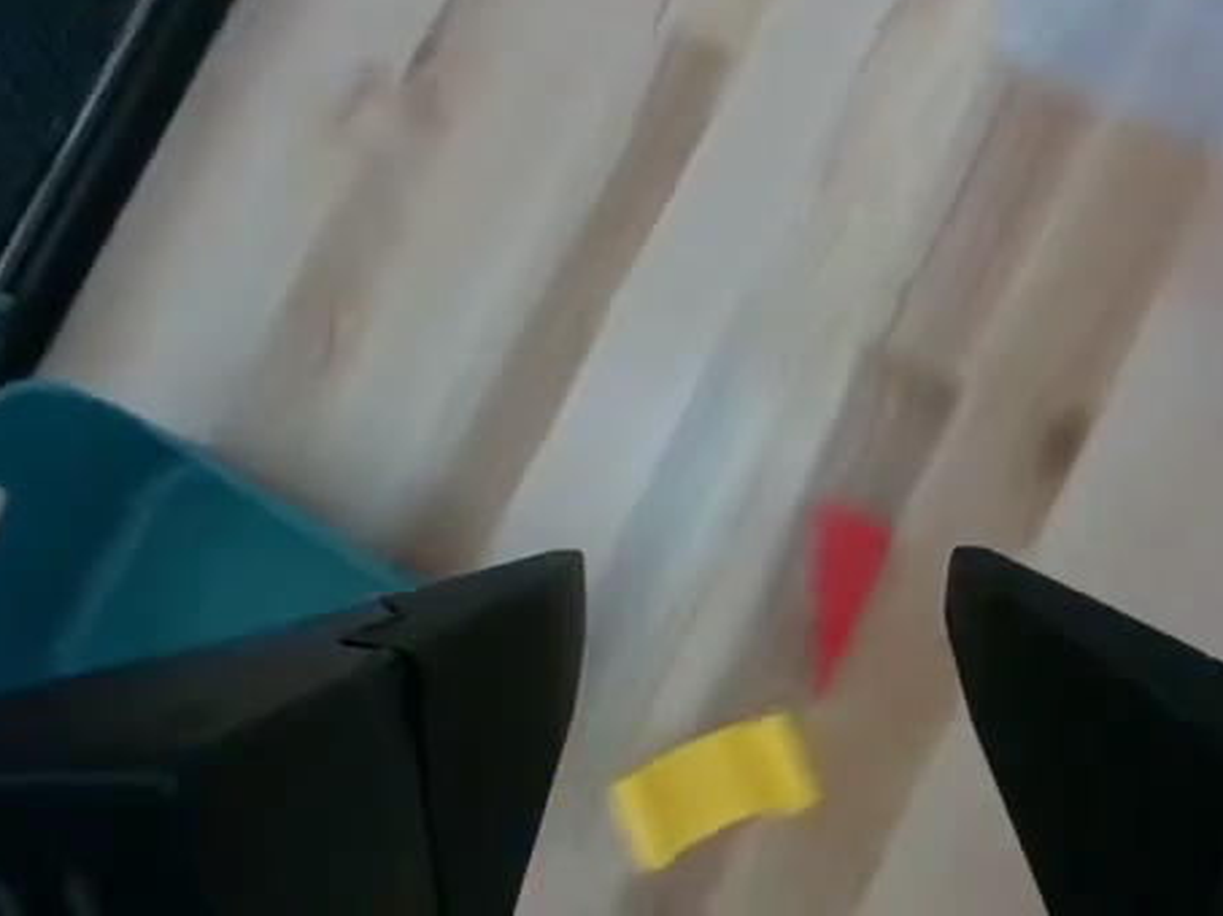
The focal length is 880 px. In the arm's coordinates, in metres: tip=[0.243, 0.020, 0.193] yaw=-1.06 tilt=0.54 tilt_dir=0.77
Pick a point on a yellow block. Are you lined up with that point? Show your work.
Yellow block: pixel (738, 776)
Spot straight below the gripper: (804, 592)
Offset right in the image ~ -0.022 m
Offset up in the image ~ -0.058 m
Image right, in the arm's axes = (cos(yaw), sin(yaw)) = (cos(-1.06), sin(-1.06)) = (0.489, -0.872)
Image up, in the arm's axes = (-sin(yaw), cos(yaw)) = (0.872, 0.489)
Move = offset right * image right + offset up * image up = -0.022 * (0.489, -0.872) + (-0.058) * (0.872, 0.489) = (-0.061, -0.009) m
New position = tip + move = (0.243, 0.020) + (-0.061, -0.009) = (0.182, 0.011) m
Distance to move = sqrt((-0.061)**2 + (-0.009)**2) = 0.062 m
Lined up (within 0.02 m)? 0.062 >= 0.02, so no
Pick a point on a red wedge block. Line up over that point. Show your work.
Red wedge block: pixel (851, 539)
Spot straight below the gripper: (804, 592)
Offset right in the image ~ 0.017 m
Offset up in the image ~ 0.018 m
Image right, in the arm's axes = (cos(yaw), sin(yaw)) = (cos(-1.06), sin(-1.06)) = (0.489, -0.872)
Image up, in the arm's axes = (-sin(yaw), cos(yaw)) = (0.872, 0.489)
Move = offset right * image right + offset up * image up = 0.017 * (0.489, -0.872) + 0.018 * (0.872, 0.489) = (0.024, -0.006) m
New position = tip + move = (0.243, 0.020) + (0.024, -0.006) = (0.267, 0.014) m
Distance to move = sqrt(0.024**2 + (-0.006)**2) = 0.025 m
Already lined up (within 0.02 m)? 0.025 >= 0.02, so no
